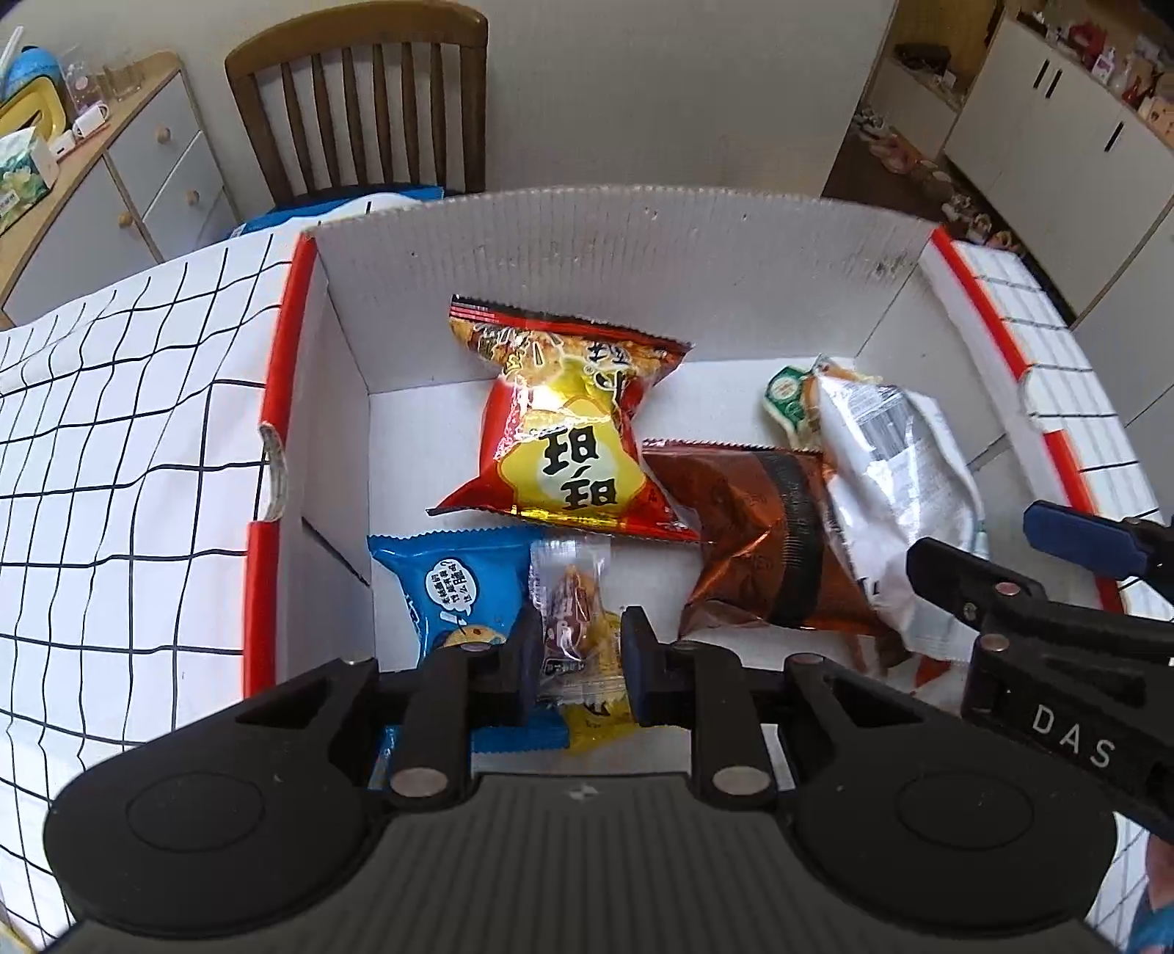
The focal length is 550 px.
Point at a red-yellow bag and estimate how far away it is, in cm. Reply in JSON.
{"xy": [560, 459], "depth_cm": 18.9}
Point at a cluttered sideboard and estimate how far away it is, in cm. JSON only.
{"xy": [181, 210], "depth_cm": 61.6}
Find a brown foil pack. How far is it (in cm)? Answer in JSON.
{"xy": [772, 548], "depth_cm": 17.5}
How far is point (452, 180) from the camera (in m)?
0.82
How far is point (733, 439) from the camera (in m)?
0.26
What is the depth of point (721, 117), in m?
0.88
